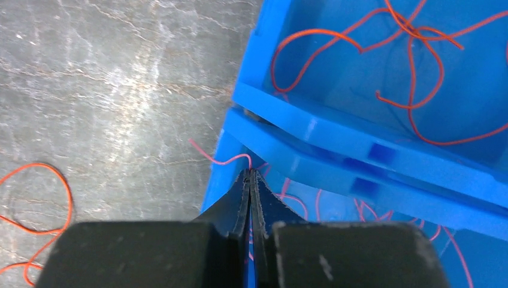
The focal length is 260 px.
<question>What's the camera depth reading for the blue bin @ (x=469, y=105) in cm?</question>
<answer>around 20.2 centimeters</answer>
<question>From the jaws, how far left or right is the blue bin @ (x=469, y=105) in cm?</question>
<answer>right: 17.3 centimeters</answer>
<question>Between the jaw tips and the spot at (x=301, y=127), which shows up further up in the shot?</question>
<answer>the spot at (x=301, y=127)</answer>
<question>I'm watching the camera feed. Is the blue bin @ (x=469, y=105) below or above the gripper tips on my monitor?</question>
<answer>above</answer>
